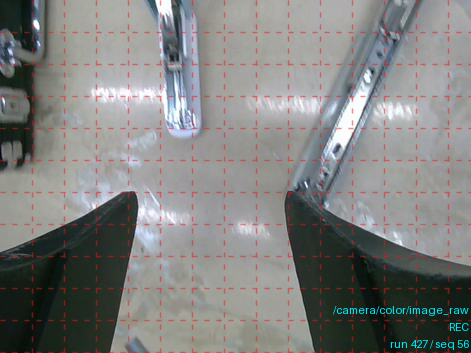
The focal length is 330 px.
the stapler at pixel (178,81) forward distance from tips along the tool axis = 0.131m
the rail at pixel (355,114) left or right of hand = Right
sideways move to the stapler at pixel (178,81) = Left by 0.027m
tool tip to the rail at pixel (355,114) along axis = 0.091m
